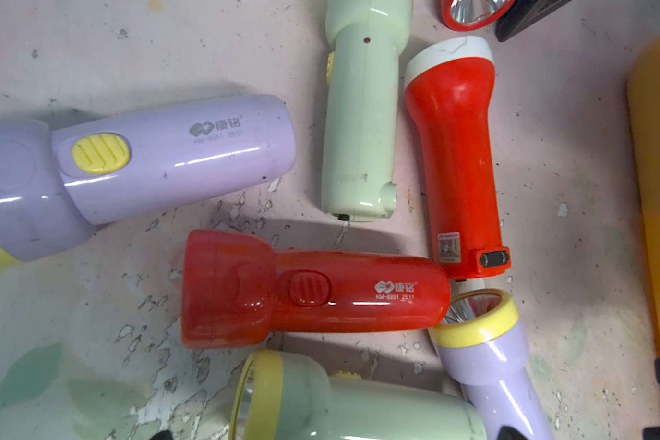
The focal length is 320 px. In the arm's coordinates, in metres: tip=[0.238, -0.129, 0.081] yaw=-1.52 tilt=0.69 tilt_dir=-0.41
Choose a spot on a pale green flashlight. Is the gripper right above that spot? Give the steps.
Pale green flashlight: pixel (357, 424)
Where the gripper would land: (307, 401)
Gap right in the picture ≈ 0.023 m
Gap up in the picture ≈ -0.013 m
Picture right, in the arm's axes = (cos(yaw), sin(yaw)) = (cos(-1.52), sin(-1.52)) = (0.051, -0.999)
Picture up, in the arm's axes = (-sin(yaw), cos(yaw)) = (0.999, 0.051)
Move = gap right × picture right + gap up × picture up = 0.023 × (0.051, -0.999) + (-0.013) × (0.999, 0.051) = (-0.012, -0.024) m
Target = tip + move = (0.238, -0.129) + (-0.012, -0.024) = (0.226, -0.153) m
Length of the move = √((-0.012)² + (-0.024)²) = 0.027 m
Lined up (within 0.02 m)? 0.027 ≥ 0.02, so no
